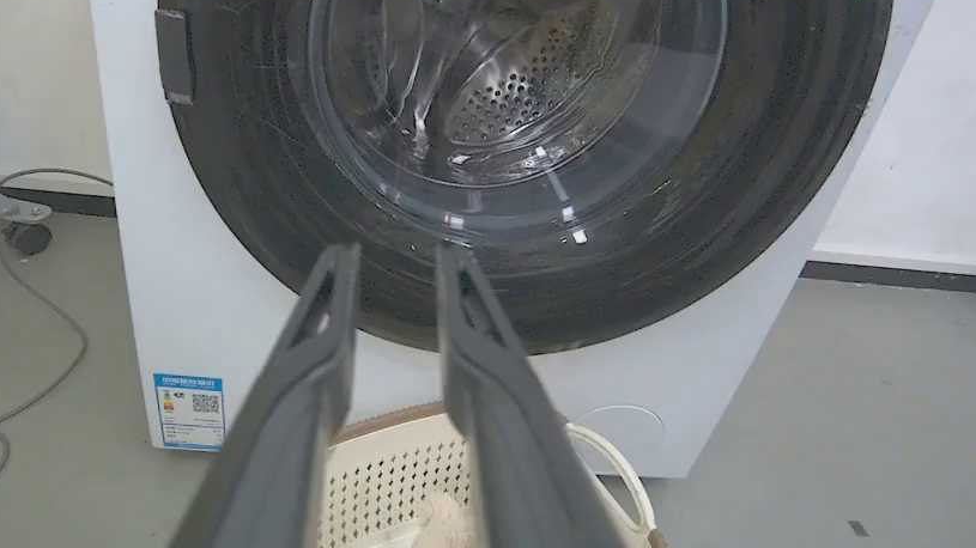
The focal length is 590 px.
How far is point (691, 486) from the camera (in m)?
0.71
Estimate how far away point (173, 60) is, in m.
0.39
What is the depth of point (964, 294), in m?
1.17
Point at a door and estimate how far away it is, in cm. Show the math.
Location: (796, 52)
Opposite edges: (162, 81), (872, 81)
Size in the image = 872 − 162 = 710 px
Real size ≈ 48.5 cm
Depth = focal length × real size / size in the image = 590 × 48.5 / 710 = 40.3 cm
